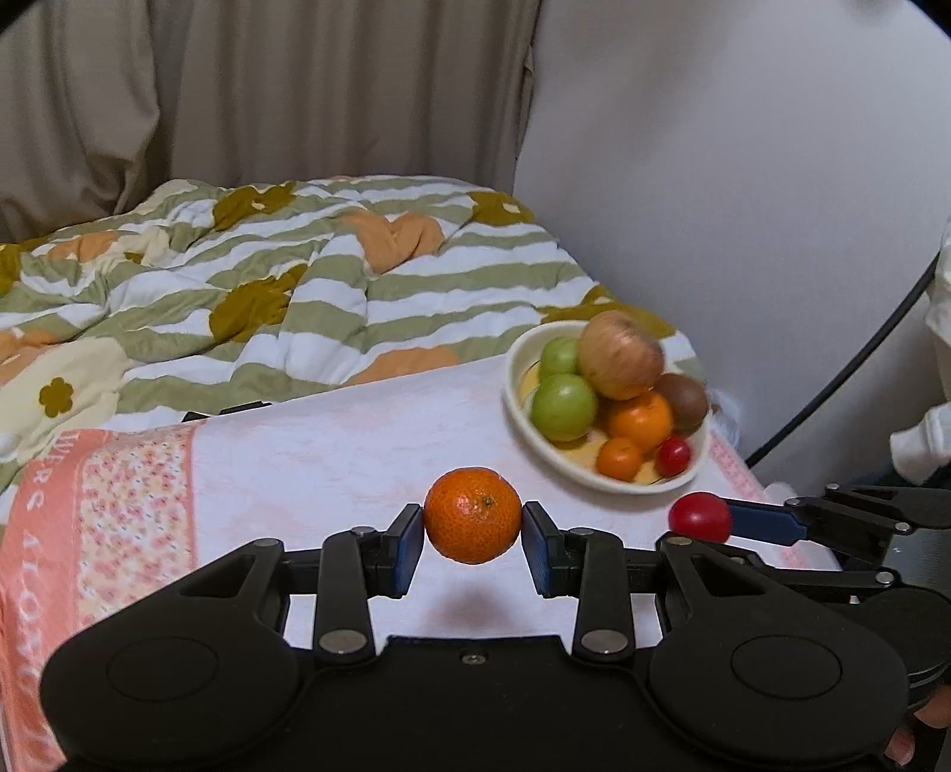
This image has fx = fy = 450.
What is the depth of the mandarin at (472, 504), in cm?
15.2
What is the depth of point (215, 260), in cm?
76.1
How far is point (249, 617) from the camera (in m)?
0.063
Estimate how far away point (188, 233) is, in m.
0.799
